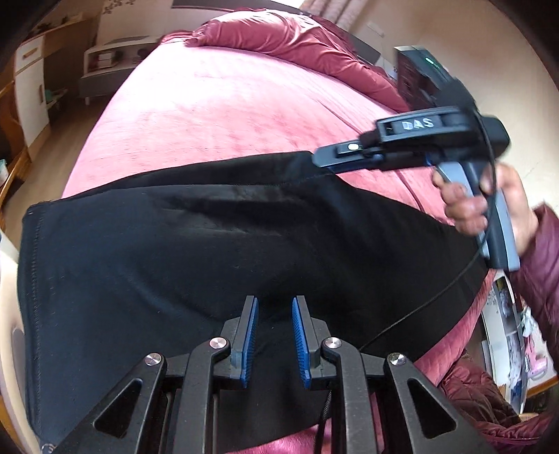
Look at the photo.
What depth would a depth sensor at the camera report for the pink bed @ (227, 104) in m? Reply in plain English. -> 0.308 m from the camera.
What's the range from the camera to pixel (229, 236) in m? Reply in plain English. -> Approximately 0.168 m.
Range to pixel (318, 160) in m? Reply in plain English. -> That's 0.199 m.
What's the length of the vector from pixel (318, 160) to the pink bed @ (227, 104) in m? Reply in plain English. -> Estimated: 0.229 m.
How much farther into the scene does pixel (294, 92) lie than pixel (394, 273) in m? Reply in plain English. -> 0.233 m farther.
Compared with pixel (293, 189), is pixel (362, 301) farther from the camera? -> Nope
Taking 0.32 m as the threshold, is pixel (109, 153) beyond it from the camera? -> Nope
